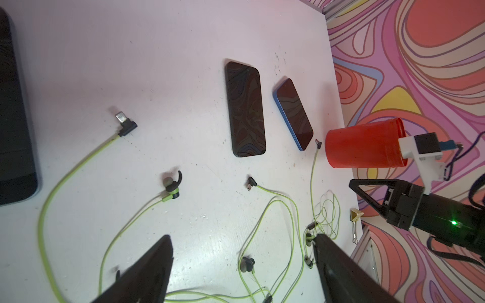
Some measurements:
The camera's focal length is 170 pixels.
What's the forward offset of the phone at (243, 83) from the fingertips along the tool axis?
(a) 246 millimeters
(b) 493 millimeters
a
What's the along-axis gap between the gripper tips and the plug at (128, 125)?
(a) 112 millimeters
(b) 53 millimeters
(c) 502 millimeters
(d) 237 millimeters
a
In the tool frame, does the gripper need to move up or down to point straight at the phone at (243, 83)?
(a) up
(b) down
a
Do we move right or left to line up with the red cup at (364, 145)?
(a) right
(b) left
a
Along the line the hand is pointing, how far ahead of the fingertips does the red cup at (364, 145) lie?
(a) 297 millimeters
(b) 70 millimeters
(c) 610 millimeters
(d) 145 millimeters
a
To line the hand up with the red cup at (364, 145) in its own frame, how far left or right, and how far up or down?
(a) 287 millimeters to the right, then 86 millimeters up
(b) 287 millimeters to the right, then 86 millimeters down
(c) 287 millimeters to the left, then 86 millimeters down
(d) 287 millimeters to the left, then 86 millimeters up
b
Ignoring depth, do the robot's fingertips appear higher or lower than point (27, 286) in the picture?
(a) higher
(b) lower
a
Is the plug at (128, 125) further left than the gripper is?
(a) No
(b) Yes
b
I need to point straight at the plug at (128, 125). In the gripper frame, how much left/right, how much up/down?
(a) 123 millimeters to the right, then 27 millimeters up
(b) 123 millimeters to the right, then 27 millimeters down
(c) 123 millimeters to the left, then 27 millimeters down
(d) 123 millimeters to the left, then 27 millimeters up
d
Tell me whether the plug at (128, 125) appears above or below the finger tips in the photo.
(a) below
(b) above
b
